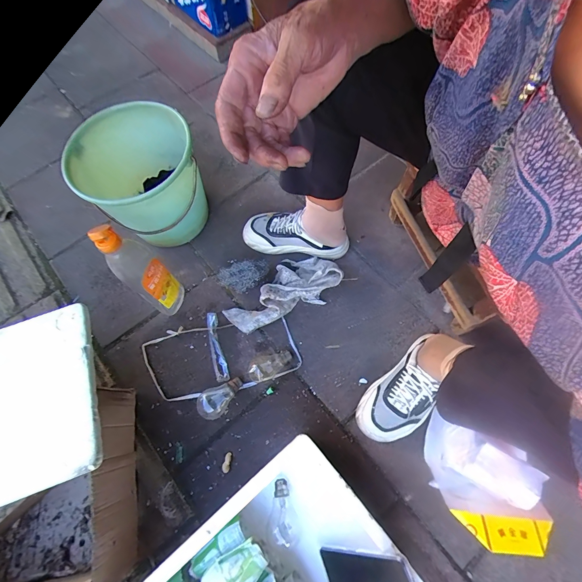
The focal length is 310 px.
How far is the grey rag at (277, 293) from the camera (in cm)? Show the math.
Opposite edges: (223, 314), (340, 269)
Physical size ≈ 28.1 cm
Size in pixels = √((340 − 223)² + (314 − 269)²) = 125 px
Depth = focal length × physical size / size in pixels = 310 × 28.1 / 125 = 69.7 cm
